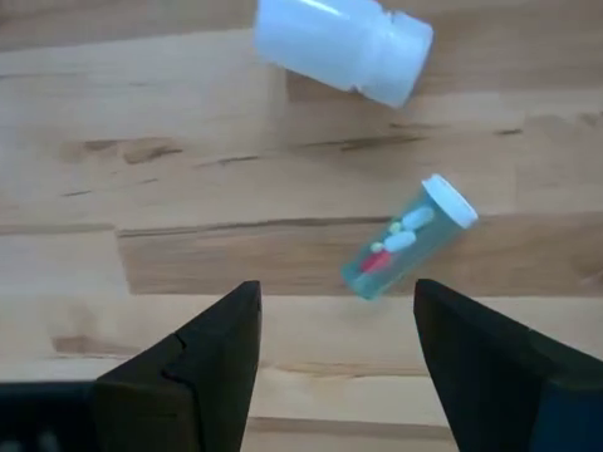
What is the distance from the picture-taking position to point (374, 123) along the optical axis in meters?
0.18

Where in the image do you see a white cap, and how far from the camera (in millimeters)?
[450, 201], 168 millimeters

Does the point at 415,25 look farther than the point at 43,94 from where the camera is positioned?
No

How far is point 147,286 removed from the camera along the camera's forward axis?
232 millimetres

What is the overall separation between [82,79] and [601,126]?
234 mm

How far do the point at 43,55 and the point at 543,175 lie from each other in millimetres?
238

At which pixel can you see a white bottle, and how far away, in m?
[343,47], 0.145 m

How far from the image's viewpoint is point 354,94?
178 mm

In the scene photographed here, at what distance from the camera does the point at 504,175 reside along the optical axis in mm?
181

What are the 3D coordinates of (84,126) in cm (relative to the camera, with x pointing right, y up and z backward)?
(-10.8, 5.0, -20.2)

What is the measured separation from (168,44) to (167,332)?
0.16 metres

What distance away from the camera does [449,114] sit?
0.576 ft

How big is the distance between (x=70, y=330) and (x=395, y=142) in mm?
224

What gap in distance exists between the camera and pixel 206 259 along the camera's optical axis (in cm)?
22.0

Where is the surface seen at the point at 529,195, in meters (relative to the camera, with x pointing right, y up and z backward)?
(0.104, 0.014, -0.183)

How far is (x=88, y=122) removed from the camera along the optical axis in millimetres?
201

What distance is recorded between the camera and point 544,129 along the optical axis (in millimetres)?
172

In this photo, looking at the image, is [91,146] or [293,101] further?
[91,146]

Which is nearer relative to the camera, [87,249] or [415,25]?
[415,25]
